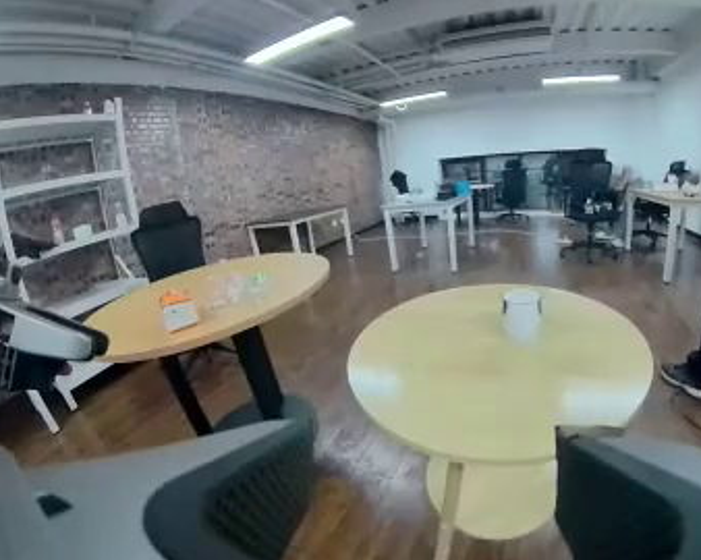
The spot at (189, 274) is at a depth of 1.55 m.
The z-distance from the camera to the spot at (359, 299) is 2.91 m.
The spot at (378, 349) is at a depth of 0.63 m.
